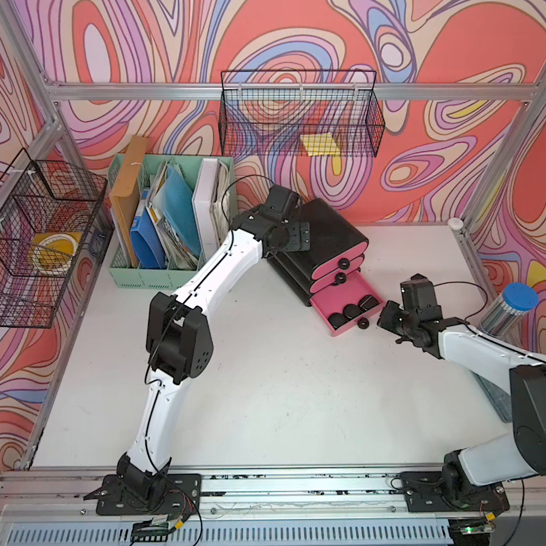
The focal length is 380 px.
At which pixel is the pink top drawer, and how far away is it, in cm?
(343, 262), 92.9 cm
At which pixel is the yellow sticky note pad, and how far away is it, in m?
(321, 144), 0.930 m
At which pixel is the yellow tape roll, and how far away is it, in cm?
(52, 252), 71.1 cm
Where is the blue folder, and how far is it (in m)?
(148, 246), 0.949 m
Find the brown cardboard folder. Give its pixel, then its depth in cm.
(125, 201), 82.3 cm
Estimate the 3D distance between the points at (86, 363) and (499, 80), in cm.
123.0
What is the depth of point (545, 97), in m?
0.903
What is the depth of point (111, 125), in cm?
98.8
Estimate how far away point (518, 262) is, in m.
1.011
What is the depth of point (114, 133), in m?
1.007
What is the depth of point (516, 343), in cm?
101.8
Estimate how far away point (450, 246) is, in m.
1.193
